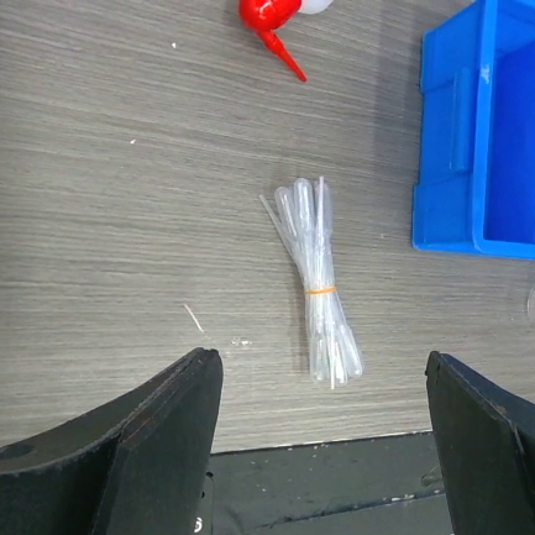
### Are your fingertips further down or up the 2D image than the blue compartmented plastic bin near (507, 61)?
In the 2D image, the fingertips appear further down.

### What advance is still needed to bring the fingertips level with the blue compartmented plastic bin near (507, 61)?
Approximately 36.2 centimetres.

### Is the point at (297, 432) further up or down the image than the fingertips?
The point at (297, 432) is further down in the image.

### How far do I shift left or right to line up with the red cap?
Around 4.1 centimetres left.

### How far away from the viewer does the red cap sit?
Close to 31.6 centimetres.

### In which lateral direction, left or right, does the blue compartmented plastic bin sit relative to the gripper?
Pretty sure it's right.

